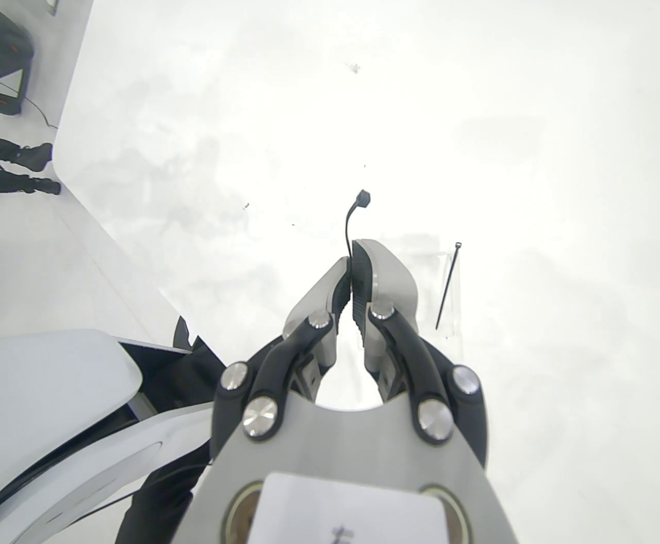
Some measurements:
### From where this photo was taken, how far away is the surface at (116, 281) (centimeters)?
~167.3 cm

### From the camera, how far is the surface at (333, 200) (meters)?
~0.269 m

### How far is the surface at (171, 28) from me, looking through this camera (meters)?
~0.343 m

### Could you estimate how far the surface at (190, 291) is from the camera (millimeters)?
~349 mm

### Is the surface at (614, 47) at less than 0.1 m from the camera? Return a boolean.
false

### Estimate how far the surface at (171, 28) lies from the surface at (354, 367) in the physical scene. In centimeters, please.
~54.8 cm

